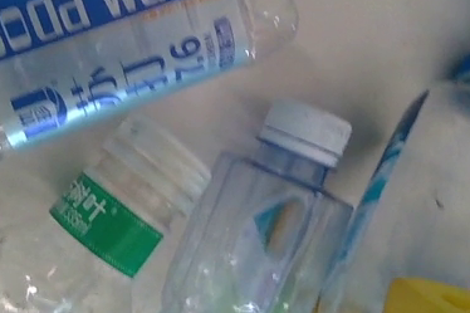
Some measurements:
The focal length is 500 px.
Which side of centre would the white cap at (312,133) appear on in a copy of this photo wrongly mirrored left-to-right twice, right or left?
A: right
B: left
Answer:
A
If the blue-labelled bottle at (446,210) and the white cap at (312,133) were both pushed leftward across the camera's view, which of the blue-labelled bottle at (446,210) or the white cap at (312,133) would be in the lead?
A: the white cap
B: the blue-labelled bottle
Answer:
A
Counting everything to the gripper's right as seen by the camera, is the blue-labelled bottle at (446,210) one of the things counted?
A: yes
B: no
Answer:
A
